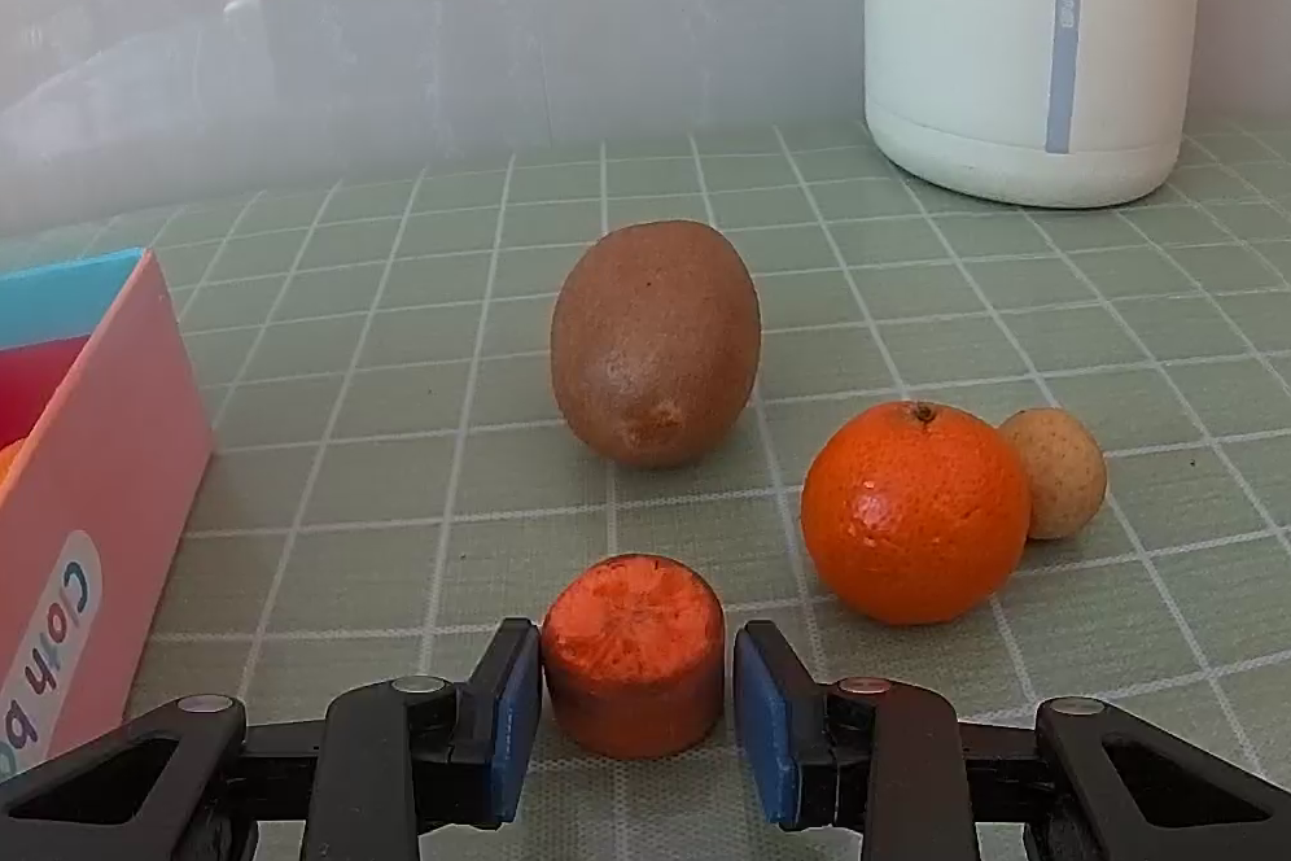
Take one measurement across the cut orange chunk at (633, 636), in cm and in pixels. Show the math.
Real span ≈ 3.2 cm
Edge pixels: (633, 554), (633, 760)
Span in the image = 760 − 554 = 206 px
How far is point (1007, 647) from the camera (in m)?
0.163
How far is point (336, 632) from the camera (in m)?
0.180
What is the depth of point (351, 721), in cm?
9.1
